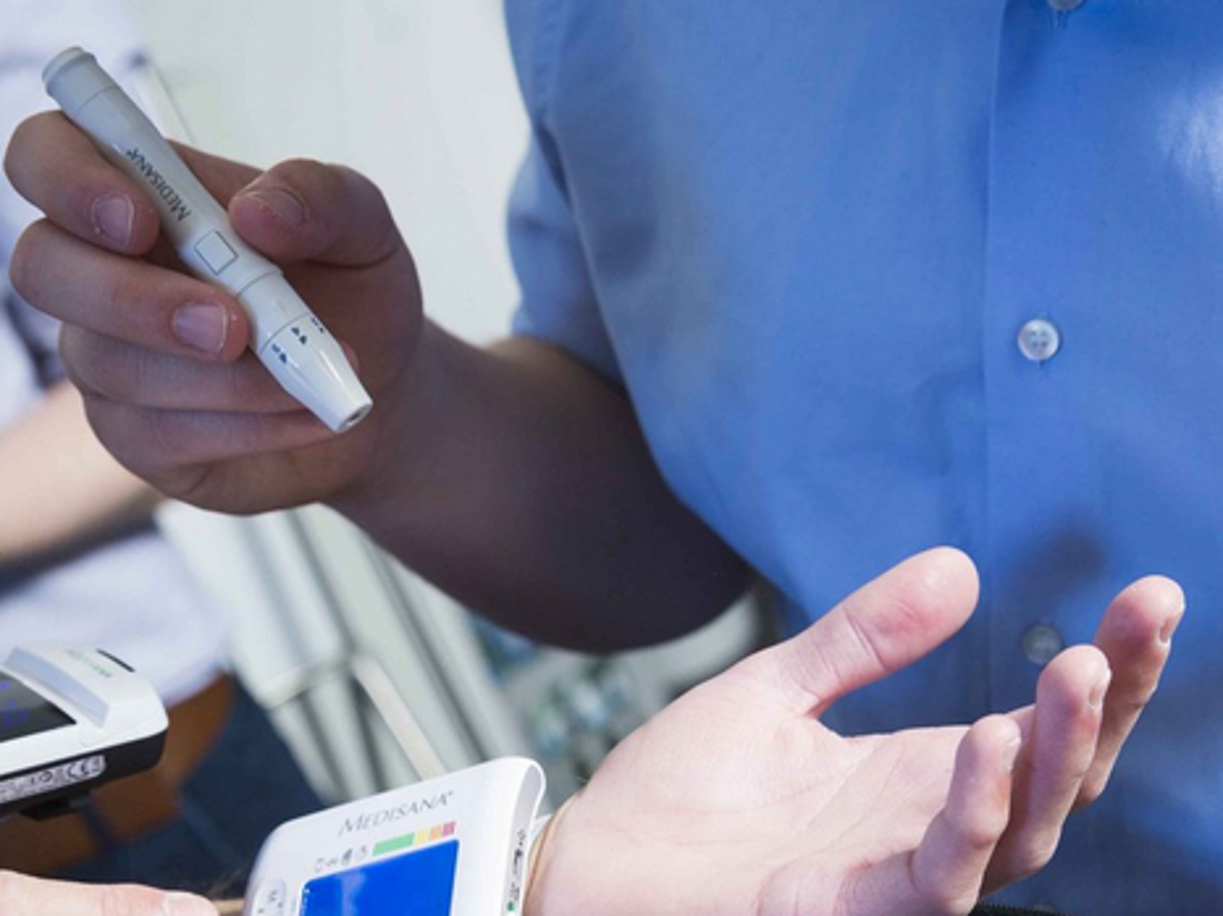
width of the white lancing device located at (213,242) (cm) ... 1.4
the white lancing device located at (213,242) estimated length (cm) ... 12.2
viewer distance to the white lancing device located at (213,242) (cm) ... 63.5
